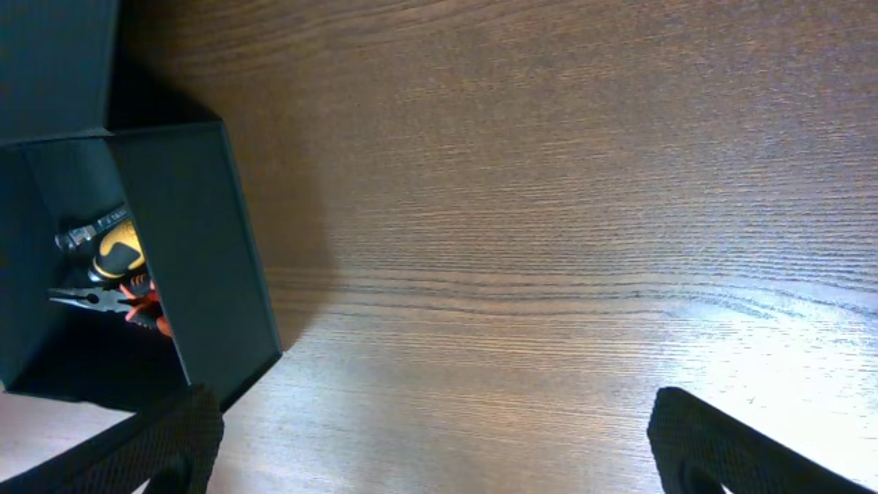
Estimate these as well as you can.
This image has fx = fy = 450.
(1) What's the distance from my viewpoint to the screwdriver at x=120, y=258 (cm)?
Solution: 32.3
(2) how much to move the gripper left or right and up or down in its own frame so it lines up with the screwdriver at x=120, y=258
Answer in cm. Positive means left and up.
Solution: (23.2, -7.2)
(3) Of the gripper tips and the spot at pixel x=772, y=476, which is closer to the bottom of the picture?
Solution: the spot at pixel x=772, y=476
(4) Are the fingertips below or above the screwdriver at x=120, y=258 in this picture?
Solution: below
